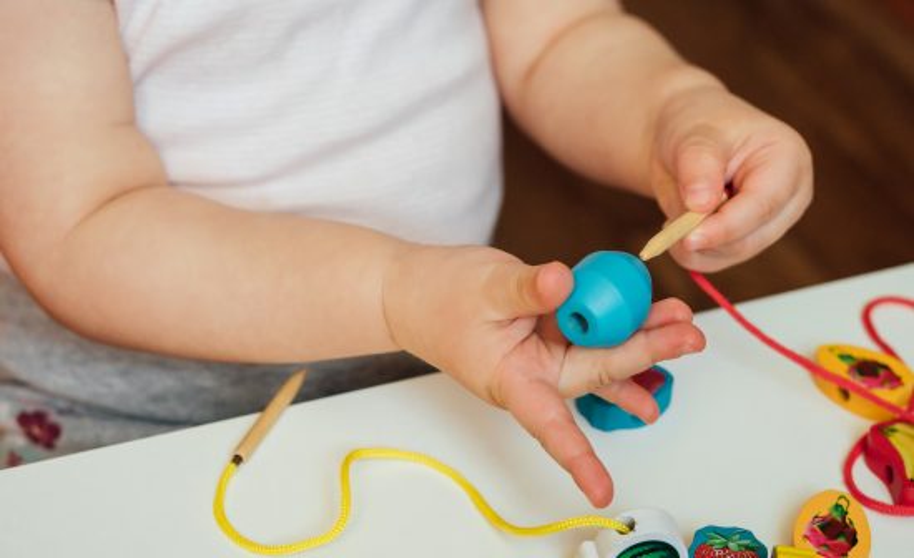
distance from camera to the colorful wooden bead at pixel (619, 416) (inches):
18
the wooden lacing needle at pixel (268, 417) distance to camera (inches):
18
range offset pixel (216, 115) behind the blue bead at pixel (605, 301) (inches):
5
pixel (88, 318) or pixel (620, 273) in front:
pixel (620, 273)
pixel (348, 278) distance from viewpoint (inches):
19
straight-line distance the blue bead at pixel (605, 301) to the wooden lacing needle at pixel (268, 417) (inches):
4
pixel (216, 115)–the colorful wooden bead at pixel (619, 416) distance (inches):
7
